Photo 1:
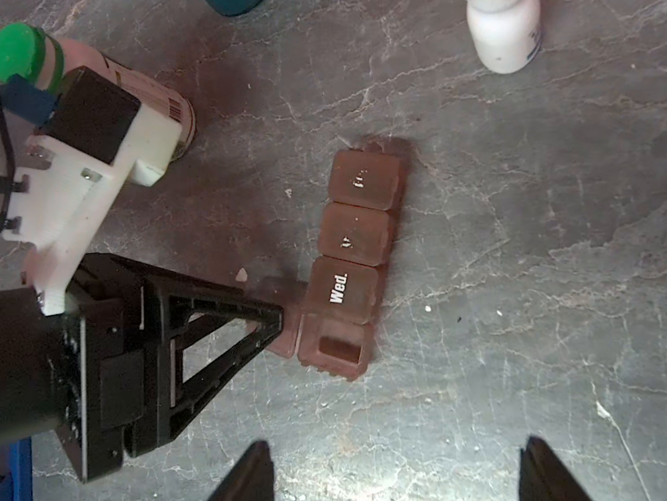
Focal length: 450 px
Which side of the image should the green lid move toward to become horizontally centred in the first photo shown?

right

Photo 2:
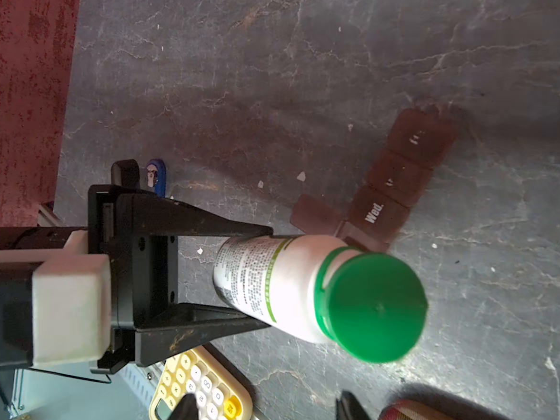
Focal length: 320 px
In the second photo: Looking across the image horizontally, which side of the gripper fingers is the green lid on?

right

